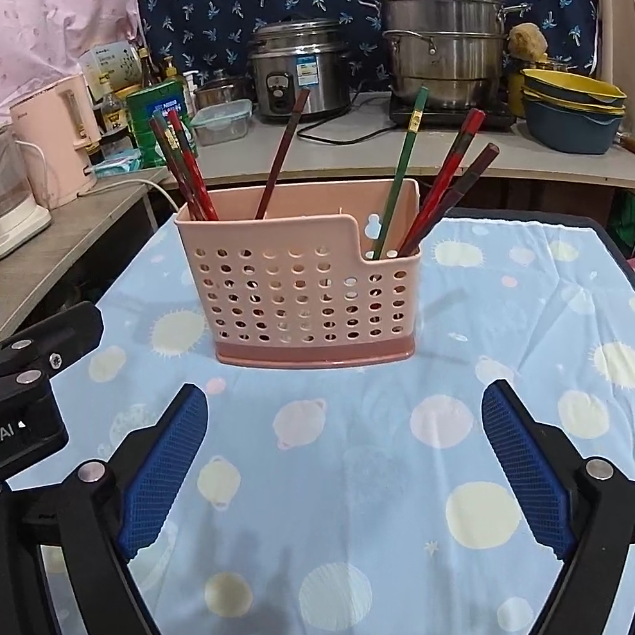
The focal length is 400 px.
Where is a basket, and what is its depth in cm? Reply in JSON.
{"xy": [291, 291], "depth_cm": 30.3}
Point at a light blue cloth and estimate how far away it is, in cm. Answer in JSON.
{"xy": [344, 511], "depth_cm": 24.1}
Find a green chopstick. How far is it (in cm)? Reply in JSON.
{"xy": [415, 117], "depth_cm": 29.3}
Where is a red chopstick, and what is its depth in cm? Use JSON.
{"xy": [302, 97], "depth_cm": 29.1}
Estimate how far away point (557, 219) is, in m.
0.54
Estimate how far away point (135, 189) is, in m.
0.64
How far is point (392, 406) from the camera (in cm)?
30.8
